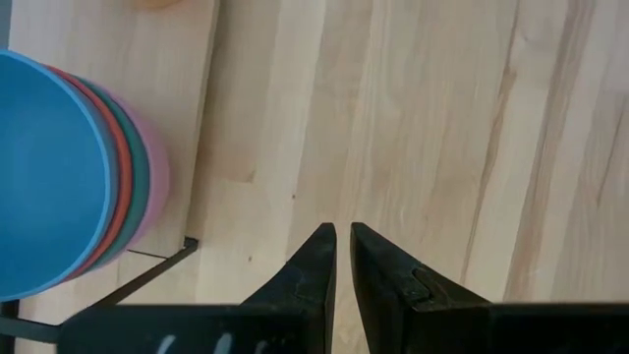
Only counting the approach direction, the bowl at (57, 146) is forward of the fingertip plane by 5 inches.
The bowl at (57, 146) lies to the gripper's left.
